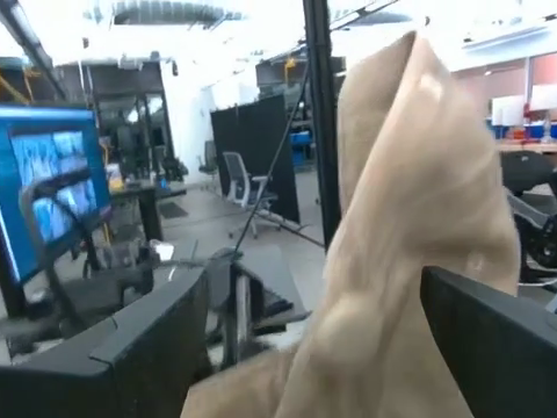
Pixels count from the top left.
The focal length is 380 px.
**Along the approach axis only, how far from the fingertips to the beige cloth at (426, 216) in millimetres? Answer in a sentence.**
The fingertips would come level with the beige cloth after a forward move of 8mm.

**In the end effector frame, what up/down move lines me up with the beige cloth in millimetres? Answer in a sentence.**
Looking through the wrist camera, the vertical separation between the gripper's forward line and the beige cloth is 16mm up.

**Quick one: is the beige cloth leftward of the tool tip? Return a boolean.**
false

